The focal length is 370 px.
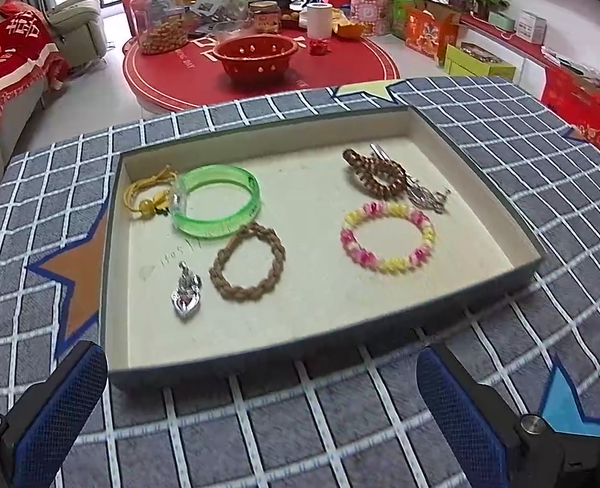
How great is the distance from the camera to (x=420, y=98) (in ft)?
1.461

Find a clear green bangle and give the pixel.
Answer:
(216,199)

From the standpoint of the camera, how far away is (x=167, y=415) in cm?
18.7

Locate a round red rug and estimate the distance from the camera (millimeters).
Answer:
(166, 75), 808 millimeters

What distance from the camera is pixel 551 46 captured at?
1.573 m

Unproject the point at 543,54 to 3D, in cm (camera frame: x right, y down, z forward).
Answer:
(131.3, -97.1, 147.1)

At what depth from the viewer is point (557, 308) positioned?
9.13 inches

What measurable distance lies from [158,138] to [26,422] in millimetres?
375

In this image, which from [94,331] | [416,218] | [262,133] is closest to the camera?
[94,331]

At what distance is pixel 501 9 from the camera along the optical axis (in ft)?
5.846

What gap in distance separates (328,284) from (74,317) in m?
0.180

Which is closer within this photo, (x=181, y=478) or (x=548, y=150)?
(x=181, y=478)

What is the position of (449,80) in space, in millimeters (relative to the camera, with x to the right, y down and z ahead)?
(228, -240, 489)

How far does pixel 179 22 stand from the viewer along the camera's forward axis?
3.073ft

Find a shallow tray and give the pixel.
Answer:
(320, 332)

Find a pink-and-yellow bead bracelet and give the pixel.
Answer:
[388,235]

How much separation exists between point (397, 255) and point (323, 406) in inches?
4.73

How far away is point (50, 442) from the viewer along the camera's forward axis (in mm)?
63

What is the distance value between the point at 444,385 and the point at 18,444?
0.105 m

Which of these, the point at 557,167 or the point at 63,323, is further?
the point at 557,167

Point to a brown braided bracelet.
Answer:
[248,262]

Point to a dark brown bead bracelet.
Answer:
(375, 175)

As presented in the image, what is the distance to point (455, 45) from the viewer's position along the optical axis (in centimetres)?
182.5
